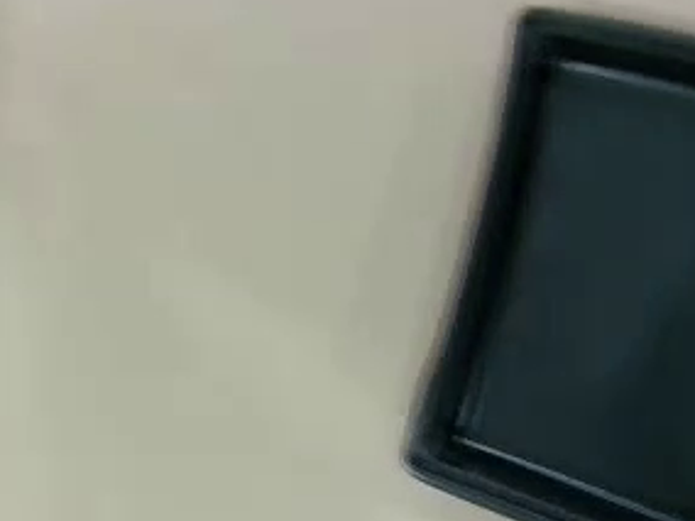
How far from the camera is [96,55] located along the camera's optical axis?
1.516ft

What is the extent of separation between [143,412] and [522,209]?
220 mm

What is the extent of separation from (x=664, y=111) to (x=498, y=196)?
79 mm

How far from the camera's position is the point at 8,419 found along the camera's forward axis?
0.484m

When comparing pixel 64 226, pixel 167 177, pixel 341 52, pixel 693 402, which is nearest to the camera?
pixel 693 402

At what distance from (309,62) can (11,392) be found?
10.21 inches

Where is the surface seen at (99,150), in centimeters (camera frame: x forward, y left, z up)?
(45.9, 13.2, 6.2)

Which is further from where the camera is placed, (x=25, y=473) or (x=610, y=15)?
(x=25, y=473)

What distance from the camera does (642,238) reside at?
337 mm

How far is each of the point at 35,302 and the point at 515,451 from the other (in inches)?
11.10

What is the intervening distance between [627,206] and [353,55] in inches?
5.50

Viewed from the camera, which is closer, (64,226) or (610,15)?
(610,15)

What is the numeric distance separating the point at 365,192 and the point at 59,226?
18.5 cm

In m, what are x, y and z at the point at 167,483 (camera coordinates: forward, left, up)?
(0.431, 0.091, -0.114)

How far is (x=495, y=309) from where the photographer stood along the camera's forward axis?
35.8 centimetres

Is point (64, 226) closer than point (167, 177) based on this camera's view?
No

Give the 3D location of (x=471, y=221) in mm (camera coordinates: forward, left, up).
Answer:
(369, -52, 17)

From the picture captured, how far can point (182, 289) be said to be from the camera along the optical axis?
1.416 feet

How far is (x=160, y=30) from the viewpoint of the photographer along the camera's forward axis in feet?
1.454

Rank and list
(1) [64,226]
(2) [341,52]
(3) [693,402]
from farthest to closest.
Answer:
(1) [64,226], (2) [341,52], (3) [693,402]

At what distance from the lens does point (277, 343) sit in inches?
16.00

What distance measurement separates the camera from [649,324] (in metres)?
0.335

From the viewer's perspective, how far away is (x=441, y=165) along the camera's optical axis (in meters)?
0.375
